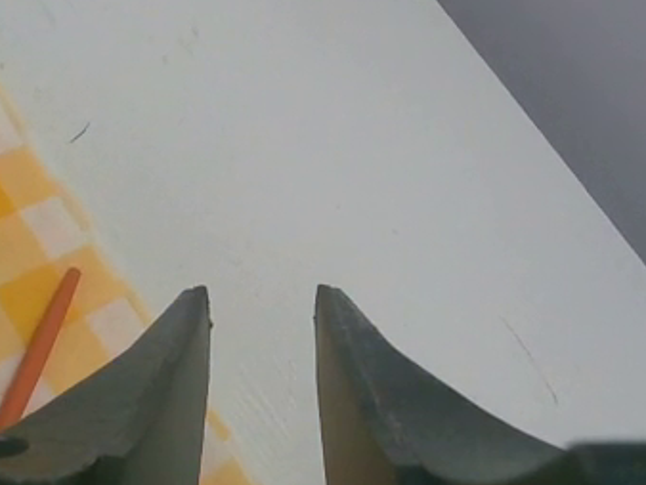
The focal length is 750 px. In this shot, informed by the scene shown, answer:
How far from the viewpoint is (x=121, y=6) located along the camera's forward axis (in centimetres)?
36.6

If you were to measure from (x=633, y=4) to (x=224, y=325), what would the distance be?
34.2 centimetres

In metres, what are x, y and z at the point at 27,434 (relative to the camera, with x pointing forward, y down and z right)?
(0.077, 0.020, -0.031)

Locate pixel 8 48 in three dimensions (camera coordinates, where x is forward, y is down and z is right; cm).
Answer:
(32.4, -8.8, -14.2)

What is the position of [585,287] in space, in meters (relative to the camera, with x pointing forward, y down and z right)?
(0.448, 0.026, 0.153)

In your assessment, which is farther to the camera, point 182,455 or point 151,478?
point 182,455

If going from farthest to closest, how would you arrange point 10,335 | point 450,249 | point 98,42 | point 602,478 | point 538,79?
point 538,79, point 450,249, point 98,42, point 10,335, point 602,478

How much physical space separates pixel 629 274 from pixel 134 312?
32.0 centimetres

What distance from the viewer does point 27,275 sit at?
28.2 cm

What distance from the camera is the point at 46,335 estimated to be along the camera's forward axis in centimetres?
27.3

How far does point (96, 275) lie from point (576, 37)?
370 mm

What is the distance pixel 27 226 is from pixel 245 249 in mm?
97

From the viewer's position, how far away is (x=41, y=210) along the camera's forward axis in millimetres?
296

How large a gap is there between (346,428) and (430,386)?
0.012m

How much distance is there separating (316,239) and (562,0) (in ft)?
0.884

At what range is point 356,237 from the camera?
37.6 cm

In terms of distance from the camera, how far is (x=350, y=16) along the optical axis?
1.484 ft

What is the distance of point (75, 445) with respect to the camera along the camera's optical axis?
74 millimetres

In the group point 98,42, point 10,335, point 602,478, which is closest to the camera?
point 602,478

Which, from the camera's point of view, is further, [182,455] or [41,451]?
[182,455]

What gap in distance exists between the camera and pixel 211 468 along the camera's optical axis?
0.286 metres

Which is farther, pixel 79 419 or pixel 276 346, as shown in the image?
pixel 276 346

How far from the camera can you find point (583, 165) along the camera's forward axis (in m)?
0.543
